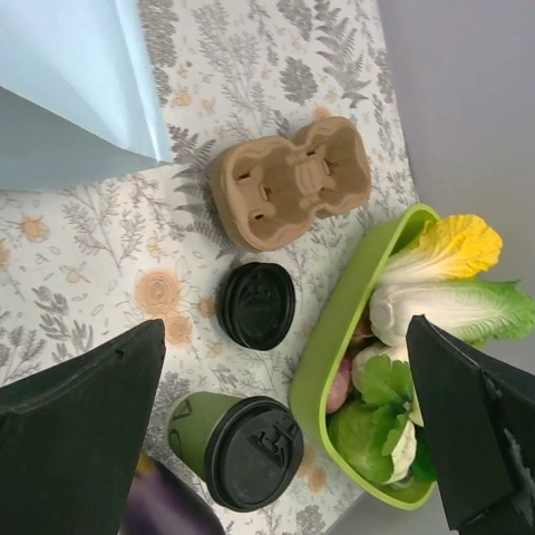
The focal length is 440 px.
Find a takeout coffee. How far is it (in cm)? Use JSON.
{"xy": [233, 446], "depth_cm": 32.8}
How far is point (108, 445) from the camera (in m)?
0.104
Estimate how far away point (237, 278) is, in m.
0.439
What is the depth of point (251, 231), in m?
0.413
